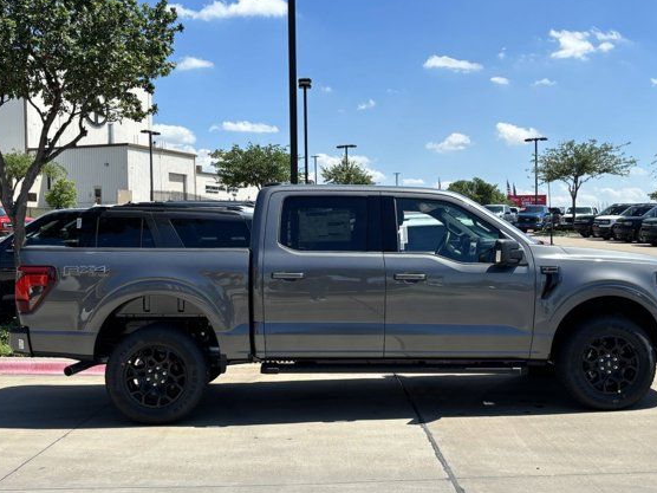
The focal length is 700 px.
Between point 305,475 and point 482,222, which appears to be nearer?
point 305,475

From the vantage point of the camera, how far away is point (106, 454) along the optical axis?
5297 millimetres

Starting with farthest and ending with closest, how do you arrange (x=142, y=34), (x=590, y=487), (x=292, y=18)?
(x=292, y=18)
(x=142, y=34)
(x=590, y=487)

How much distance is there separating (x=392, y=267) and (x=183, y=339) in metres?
1.86

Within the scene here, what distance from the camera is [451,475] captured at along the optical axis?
469 centimetres

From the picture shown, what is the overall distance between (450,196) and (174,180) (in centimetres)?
7469

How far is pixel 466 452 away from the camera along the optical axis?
517 cm

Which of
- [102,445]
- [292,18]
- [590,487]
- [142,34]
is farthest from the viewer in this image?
[292,18]

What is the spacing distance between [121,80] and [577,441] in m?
7.72

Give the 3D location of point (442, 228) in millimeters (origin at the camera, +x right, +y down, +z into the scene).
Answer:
(1001, -155, 6108)

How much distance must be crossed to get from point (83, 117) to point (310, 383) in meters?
6.03

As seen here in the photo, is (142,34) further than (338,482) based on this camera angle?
Yes

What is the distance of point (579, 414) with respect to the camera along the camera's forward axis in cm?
611

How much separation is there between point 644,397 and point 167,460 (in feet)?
14.6

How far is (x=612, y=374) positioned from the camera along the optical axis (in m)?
6.06

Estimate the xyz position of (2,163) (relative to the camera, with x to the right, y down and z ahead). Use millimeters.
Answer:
(-4866, -1237, 10592)

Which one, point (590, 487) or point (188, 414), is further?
point (188, 414)

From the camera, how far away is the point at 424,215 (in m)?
6.13

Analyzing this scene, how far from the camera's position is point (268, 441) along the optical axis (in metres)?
5.57

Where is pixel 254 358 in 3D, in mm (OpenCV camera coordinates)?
(-625, 952, 5943)

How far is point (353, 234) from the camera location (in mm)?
5985

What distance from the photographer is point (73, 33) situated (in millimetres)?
9479

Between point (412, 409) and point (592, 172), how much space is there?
43.6 metres
